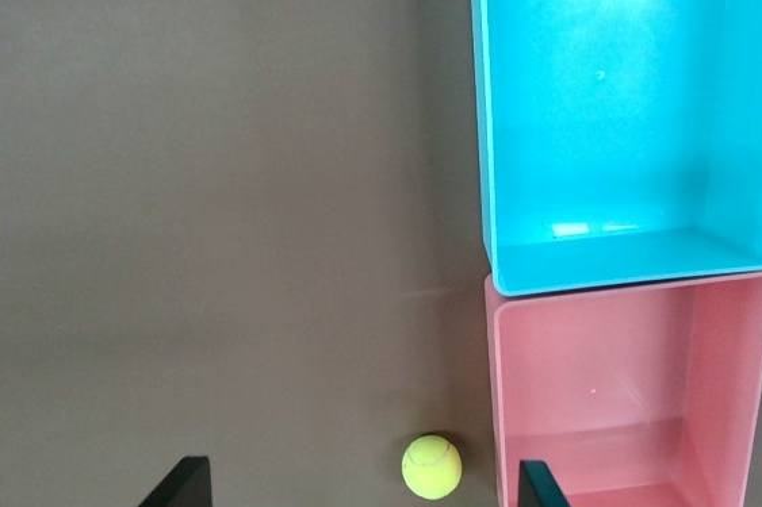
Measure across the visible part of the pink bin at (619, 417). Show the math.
Actual size ≈ 24.5 cm
Edge pixels: (494, 427), (755, 424)
Size in pixels = √((755 - 494)² + (427 - 424)²) = 261 px
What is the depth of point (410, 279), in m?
0.525
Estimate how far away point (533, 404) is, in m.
0.581
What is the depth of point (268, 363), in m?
0.553
